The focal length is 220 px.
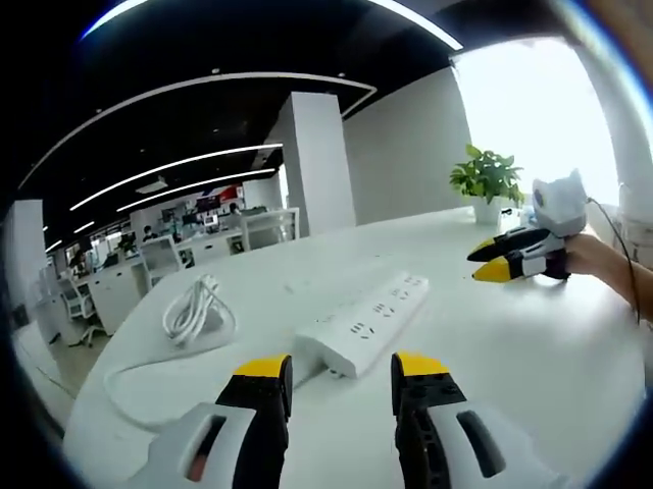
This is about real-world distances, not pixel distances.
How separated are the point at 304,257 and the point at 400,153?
2740mm

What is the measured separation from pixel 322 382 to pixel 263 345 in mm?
106

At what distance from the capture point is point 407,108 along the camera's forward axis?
234.2 cm

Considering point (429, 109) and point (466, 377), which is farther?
point (429, 109)

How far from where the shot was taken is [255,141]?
402.1cm

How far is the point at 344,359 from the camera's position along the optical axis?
0.601 feet

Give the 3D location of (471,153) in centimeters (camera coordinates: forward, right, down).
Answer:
(76.8, 62.8, -47.9)

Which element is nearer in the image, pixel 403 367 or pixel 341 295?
pixel 403 367

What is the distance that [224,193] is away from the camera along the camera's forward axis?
479.2cm

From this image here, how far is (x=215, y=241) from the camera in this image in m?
1.948

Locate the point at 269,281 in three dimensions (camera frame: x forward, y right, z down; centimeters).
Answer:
(48.6, -15.4, 5.8)

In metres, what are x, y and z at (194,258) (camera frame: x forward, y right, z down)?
(1.841, -1.429, 0.014)

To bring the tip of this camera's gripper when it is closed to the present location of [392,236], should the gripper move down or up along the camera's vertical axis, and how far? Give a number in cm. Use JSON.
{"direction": "up", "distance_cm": 12.3}

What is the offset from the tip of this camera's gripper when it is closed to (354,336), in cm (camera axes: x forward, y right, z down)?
(8.1, 2.1, 3.0)

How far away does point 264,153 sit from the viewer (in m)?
4.591

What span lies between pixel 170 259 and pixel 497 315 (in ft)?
7.764

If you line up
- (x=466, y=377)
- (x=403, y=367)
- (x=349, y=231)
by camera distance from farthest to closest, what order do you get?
(x=349, y=231) > (x=466, y=377) > (x=403, y=367)

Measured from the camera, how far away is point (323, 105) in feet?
9.174

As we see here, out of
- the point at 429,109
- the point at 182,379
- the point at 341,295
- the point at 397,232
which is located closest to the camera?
the point at 182,379

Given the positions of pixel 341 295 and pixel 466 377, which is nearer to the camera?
pixel 466 377

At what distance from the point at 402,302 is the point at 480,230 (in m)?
0.651

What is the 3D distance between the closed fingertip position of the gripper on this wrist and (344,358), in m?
0.073

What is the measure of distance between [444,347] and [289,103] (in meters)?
3.572

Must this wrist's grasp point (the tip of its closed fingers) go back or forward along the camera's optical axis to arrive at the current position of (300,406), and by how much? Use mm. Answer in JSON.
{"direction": "forward", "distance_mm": 32}

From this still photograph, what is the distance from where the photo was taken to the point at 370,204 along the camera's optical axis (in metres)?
3.557

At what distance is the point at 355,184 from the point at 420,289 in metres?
3.715

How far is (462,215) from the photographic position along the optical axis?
1096mm
